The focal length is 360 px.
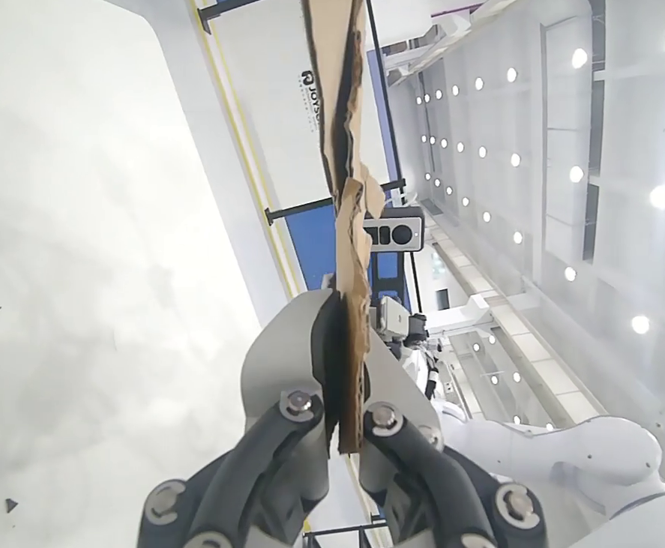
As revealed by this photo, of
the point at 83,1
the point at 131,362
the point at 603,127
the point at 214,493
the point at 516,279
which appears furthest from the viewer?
the point at 516,279

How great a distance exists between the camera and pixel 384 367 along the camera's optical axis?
0.105m

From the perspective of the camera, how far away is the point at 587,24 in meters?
4.167

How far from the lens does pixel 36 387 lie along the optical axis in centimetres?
22.6

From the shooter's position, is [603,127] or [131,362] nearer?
[131,362]

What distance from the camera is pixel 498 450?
0.516 meters

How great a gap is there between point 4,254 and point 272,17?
2.958m

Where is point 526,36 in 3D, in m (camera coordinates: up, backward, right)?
(3.284, -5.122, 2.678)

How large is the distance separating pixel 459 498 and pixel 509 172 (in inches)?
271.59

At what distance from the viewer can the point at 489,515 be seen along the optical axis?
62mm

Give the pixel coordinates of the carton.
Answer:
(334, 69)

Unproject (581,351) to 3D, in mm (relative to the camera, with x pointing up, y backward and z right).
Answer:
(-1071, -4761, 3505)

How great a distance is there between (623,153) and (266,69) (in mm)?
3940

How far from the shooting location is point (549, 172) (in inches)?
203.46

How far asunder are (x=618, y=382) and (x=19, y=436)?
18.548 ft

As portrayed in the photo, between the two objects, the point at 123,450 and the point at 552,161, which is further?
the point at 552,161

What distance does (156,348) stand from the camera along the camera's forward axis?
1.181ft

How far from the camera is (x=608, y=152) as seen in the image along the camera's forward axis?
13.702ft
